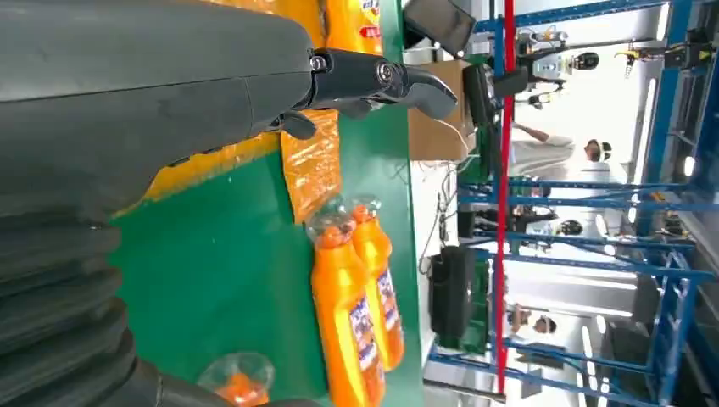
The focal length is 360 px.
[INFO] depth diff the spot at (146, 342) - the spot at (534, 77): -126in
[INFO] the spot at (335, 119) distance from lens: 19in
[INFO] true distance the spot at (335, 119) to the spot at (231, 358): 12in
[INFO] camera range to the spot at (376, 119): 25in
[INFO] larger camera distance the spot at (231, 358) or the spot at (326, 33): The spot at (326, 33)
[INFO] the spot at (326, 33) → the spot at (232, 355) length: 16in
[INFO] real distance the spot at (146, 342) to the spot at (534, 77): 154in
